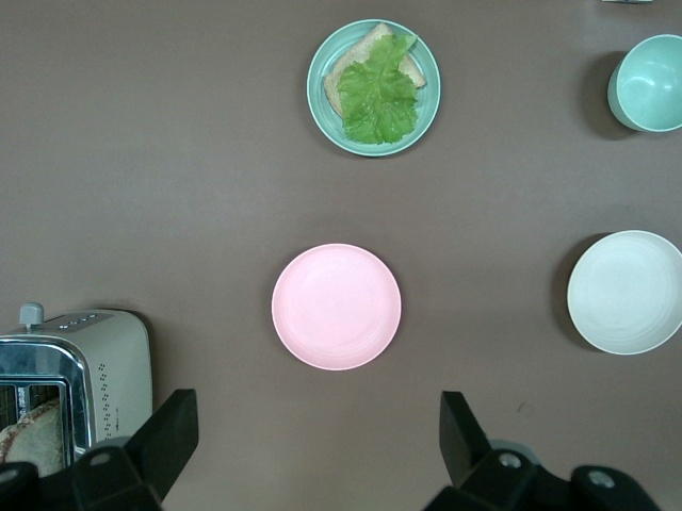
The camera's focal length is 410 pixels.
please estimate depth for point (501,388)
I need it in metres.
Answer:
0.677 metres
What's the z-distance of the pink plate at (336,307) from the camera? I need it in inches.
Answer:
25.8 inches
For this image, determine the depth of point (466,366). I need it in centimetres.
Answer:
67.3 centimetres
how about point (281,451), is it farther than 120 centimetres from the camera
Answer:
nope
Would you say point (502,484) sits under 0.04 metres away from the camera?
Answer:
nope
